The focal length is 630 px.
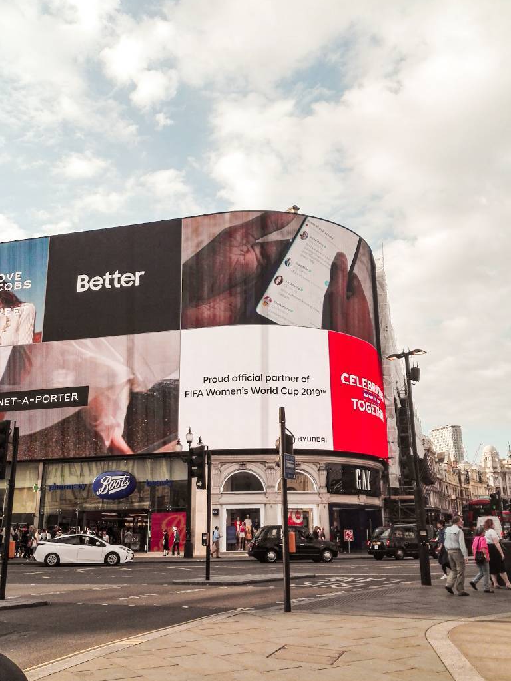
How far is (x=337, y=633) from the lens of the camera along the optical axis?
8.89m

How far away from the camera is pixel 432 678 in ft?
19.7

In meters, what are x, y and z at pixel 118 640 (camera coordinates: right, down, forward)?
(-1.90, 4.18, 8.58)

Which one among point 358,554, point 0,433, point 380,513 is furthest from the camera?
point 380,513

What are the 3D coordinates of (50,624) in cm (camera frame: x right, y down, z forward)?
(-350, 485, 1051)

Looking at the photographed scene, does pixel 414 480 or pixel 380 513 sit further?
pixel 380 513

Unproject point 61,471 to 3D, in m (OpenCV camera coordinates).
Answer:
(-14.90, 10.08, 47.68)

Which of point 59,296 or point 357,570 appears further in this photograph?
point 59,296

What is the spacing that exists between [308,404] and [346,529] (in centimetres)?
926

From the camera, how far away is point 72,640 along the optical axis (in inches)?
349

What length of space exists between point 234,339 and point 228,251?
23.3ft

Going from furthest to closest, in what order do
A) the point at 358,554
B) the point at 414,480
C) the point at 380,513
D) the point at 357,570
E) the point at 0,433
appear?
the point at 380,513, the point at 358,554, the point at 357,570, the point at 414,480, the point at 0,433

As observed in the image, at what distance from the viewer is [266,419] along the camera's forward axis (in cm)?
4388

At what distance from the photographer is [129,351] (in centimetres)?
4724

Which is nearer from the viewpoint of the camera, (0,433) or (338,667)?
(338,667)

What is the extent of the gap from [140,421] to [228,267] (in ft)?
43.3

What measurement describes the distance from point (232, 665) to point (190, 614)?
5.45m

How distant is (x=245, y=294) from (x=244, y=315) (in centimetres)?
163

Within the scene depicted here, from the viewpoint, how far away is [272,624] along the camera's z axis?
9904 mm

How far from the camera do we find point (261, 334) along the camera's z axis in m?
45.3

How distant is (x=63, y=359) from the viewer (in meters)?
48.9

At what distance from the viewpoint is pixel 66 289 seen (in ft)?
166

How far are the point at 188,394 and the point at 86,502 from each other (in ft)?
37.3
